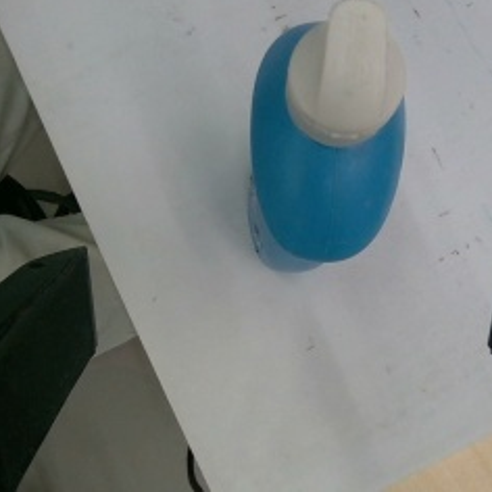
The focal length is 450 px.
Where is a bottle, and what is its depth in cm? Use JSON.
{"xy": [328, 117], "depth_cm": 12.3}
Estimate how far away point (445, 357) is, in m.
0.301
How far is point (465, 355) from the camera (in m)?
0.301
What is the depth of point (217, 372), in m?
0.302
